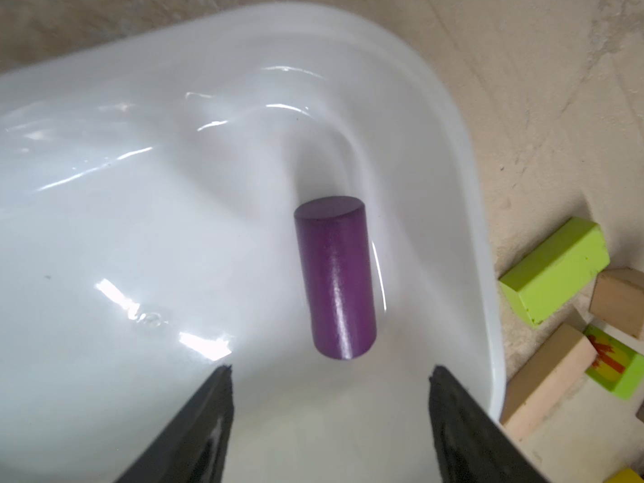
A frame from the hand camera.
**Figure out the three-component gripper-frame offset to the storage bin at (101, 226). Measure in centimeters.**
left by 9.1, then up by 2.8, then forward by 4.1

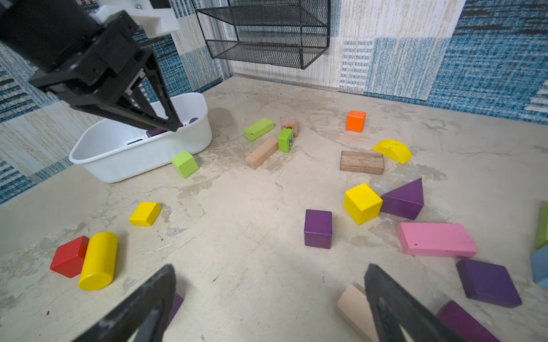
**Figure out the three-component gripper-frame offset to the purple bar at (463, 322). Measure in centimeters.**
right by 15.3, then down by 8.3, then forward by 2.5

